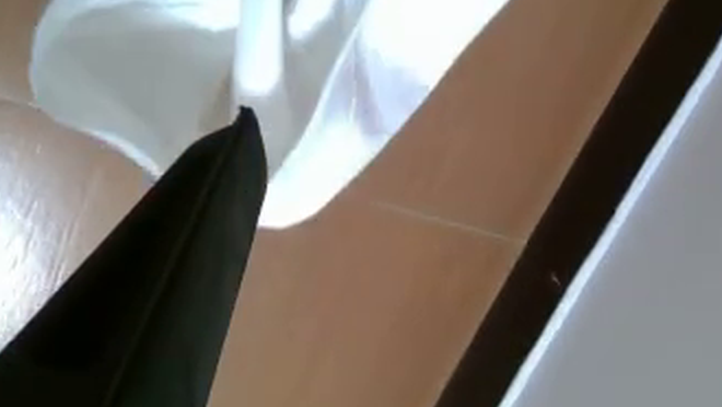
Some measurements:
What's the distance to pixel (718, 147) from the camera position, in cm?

66.4

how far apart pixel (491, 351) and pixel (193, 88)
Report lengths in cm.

68.4

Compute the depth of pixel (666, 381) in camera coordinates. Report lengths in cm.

66.4

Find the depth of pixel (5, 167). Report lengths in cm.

63.2

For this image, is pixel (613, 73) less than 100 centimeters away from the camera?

Yep.

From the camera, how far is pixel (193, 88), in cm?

27.8

